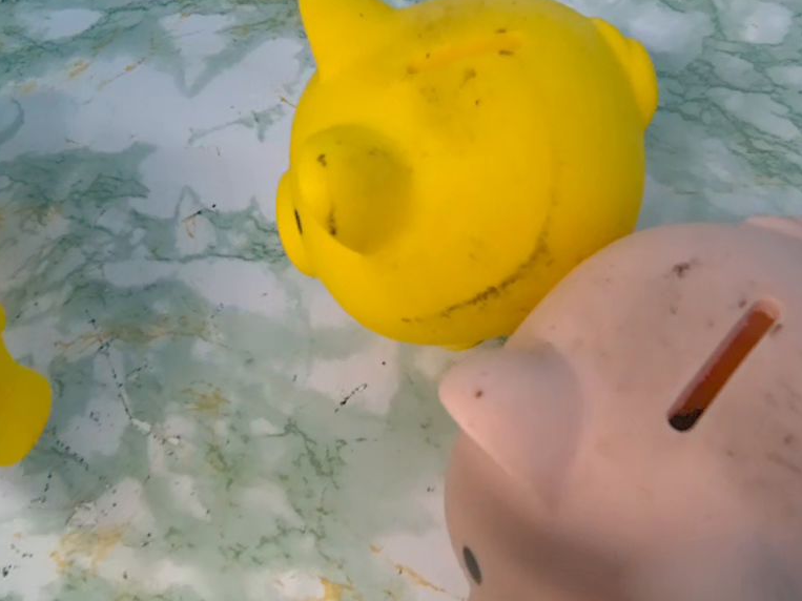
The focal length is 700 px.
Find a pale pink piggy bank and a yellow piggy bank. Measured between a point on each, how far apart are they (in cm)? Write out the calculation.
Pale pink piggy bank: pixel (695, 472), depth ≈ 12.7 cm
Yellow piggy bank: pixel (478, 104), depth ≈ 18.5 cm
Offset across the image ≈ 8.1 cm
Depth offset = 18.5 − 12.7 = 5.8 cm
Distance = √(offset across the image² + depth offset²) = √(8.1² + 5.8²) = 10.0 cm
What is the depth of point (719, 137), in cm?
27.2
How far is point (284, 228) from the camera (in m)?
0.218
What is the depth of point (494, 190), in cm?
18.4
